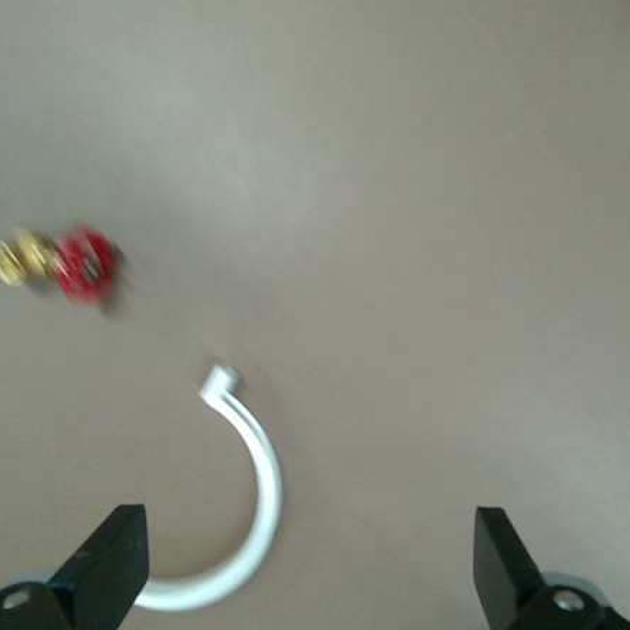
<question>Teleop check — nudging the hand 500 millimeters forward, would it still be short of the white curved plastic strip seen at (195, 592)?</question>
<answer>no</answer>
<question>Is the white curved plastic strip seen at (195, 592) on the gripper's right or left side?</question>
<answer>Left, as far as I can tell.</answer>
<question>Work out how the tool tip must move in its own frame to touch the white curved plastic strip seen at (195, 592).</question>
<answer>The gripper should go 96 millimeters left, 145 millimeters down and 215 millimeters forward.</answer>
